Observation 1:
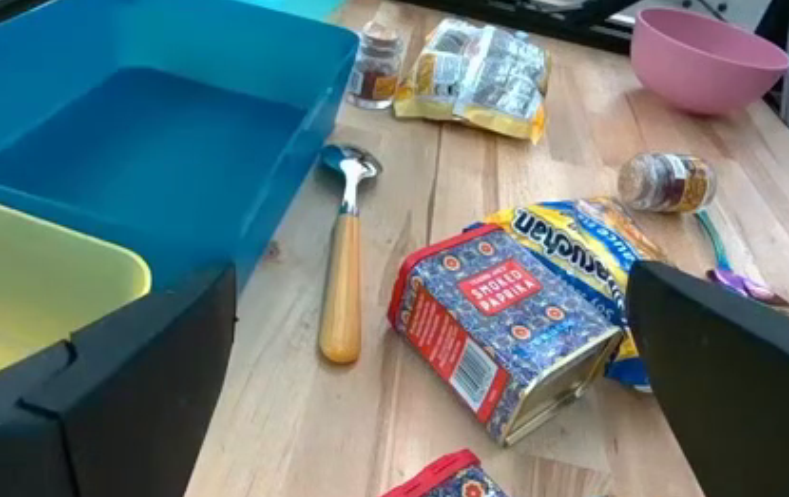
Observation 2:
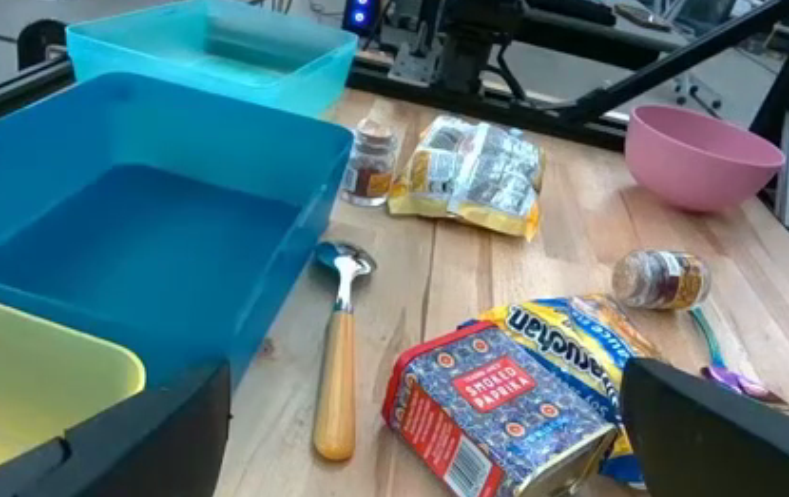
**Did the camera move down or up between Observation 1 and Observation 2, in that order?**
Up.

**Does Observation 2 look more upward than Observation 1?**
Yes.

